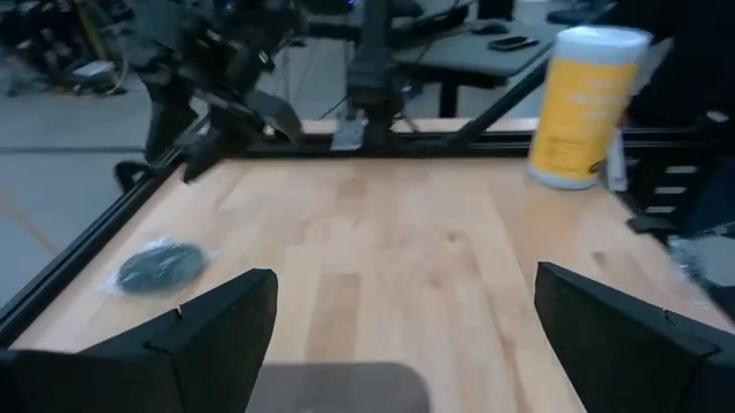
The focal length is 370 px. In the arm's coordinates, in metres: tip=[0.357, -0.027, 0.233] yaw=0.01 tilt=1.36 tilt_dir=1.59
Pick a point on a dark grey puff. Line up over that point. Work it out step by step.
Dark grey puff: at (159, 270)
Going straight down, the gripper lands: below the image
Error right in the image ≈ -0.266 m
Error up in the image ≈ 0.248 m
Image right, in the arm's axes = (cos(yaw), sin(yaw)) = (cos(0.01), sin(0.01)) = (1.000, 0.010)
Image up, in the arm's axes = (-sin(yaw), cos(yaw)) = (-0.010, 1.000)
Move = error right * image right + error up * image up = -0.266 * (1.000, 0.010) + 0.248 * (-0.010, 1.000) = (-0.268, 0.245) m
Goal = tip + move = (0.357, -0.027) + (-0.268, 0.245) = (0.089, 0.218) m
Length of the move = sqrt((-0.268)^2 + 0.245^2) = 0.363 m
Already lined up (within 0.02 m)? 0.363 >= 0.02, so no
